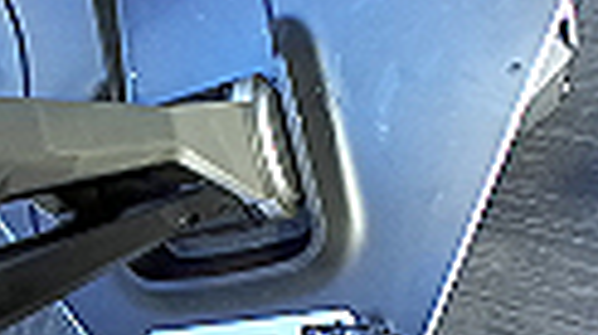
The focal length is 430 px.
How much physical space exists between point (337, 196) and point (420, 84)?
121 millimetres

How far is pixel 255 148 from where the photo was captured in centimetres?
34.3

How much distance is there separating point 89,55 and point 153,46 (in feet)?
0.235

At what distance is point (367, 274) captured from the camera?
0.391 metres

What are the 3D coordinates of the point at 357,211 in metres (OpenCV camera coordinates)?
(0.053, 0.040, 0.392)

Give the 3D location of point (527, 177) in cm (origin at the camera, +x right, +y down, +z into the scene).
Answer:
(31.3, 1.4, 60.9)

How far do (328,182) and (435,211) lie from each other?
0.096 metres

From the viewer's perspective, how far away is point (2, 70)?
48.3cm

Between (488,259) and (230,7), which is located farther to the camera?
(488,259)

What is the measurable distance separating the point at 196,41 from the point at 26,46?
20.9cm

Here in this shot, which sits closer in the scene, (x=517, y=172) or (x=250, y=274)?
(x=250, y=274)

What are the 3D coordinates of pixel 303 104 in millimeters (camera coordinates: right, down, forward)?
(4, -58, 400)

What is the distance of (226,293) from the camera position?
42.7 centimetres

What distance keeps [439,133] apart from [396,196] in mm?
66

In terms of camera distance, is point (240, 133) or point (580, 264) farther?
point (580, 264)

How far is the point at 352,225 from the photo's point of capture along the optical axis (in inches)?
15.46

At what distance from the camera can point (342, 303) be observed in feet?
1.314

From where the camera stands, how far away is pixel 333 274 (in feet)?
1.306

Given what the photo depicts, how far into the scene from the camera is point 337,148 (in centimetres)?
39.6

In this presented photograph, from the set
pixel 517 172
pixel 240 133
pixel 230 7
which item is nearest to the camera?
pixel 240 133

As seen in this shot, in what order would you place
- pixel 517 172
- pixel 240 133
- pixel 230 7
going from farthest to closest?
pixel 517 172 > pixel 230 7 > pixel 240 133

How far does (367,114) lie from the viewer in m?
0.391

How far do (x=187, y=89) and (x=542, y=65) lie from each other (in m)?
0.331
